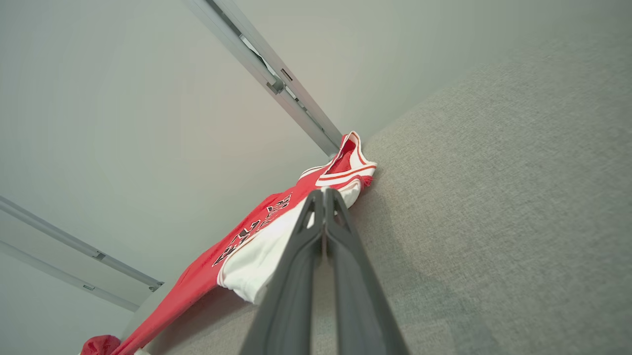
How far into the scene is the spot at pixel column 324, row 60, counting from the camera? 56.5 cm
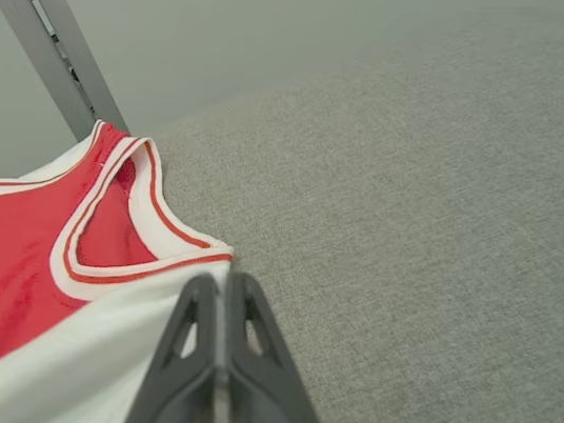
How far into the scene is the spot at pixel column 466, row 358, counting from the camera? 17.7 cm
